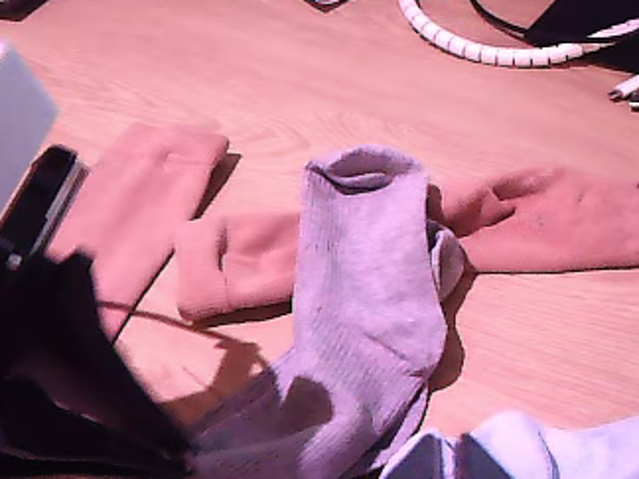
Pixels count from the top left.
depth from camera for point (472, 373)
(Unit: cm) Looks like 41.4 centimetres.
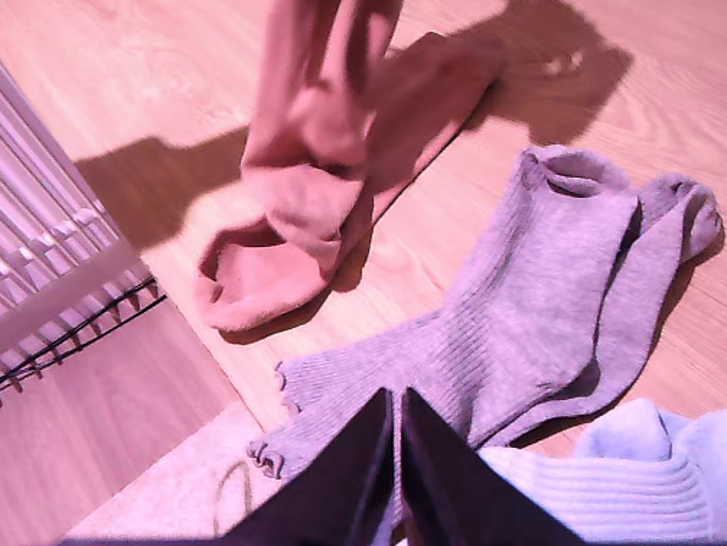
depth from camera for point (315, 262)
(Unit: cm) Looks like 36.0 centimetres.
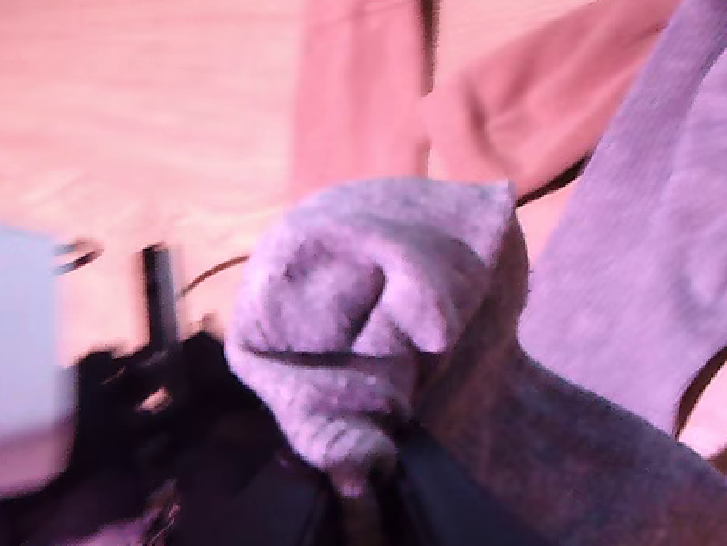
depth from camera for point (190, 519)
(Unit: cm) Looks like 23.8 centimetres.
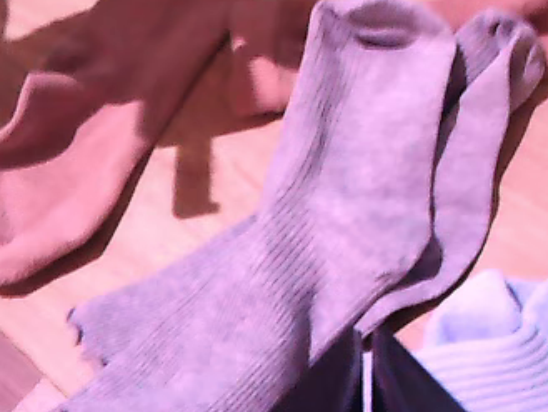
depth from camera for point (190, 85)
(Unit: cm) Looks like 38.3 centimetres.
